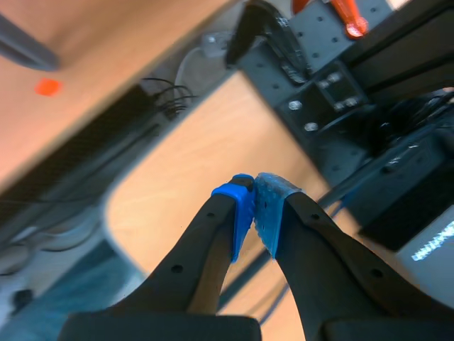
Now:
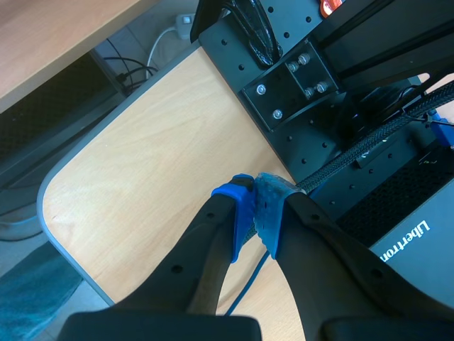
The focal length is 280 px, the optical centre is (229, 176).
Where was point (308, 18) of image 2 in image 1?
[334, 38]
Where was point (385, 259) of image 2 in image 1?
[417, 258]
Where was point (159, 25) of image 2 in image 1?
[186, 46]
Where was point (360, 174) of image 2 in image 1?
[391, 179]
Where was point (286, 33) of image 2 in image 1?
[315, 54]
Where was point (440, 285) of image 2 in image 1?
out of view
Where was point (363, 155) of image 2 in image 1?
[392, 161]
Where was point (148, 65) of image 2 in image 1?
[176, 83]
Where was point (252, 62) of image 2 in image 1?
[286, 81]
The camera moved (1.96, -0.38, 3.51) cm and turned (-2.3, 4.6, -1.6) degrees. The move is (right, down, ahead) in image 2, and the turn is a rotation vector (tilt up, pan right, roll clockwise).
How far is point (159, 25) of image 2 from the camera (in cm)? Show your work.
In image 1: (186, 46)
Lens distortion: small
Without the rotation = (186, 46) rotated by (2.3, -4.6, 1.6) degrees = (166, 28)
Parallax in x = 166 − 159 = 7 px, too small to triangulate
Estimated depth ≈ 111.4 cm
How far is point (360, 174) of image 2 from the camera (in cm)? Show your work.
In image 1: (391, 179)
Lens distortion: small
Without the rotation = (391, 179) rotated by (2.3, -4.6, 1.6) degrees = (362, 172)
Parallax in x = 362 − 360 = 2 px, too small to triangulate
Estimated depth ≈ 32.3 cm
